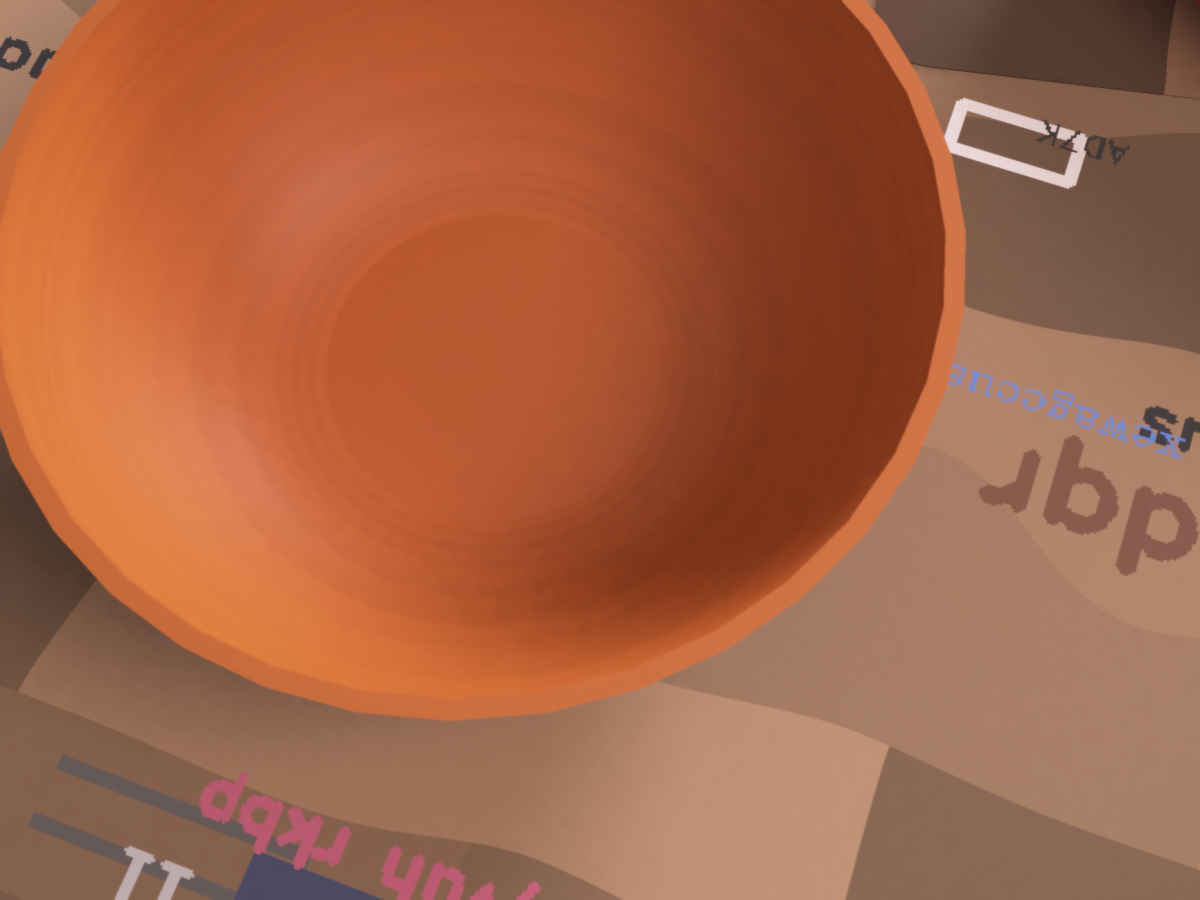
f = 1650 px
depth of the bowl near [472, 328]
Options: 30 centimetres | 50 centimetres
30 centimetres
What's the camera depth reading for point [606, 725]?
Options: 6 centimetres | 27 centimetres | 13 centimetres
27 centimetres
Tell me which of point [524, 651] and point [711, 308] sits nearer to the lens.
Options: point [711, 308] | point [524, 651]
point [524, 651]
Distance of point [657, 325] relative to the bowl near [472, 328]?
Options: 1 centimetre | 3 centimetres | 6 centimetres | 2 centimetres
3 centimetres
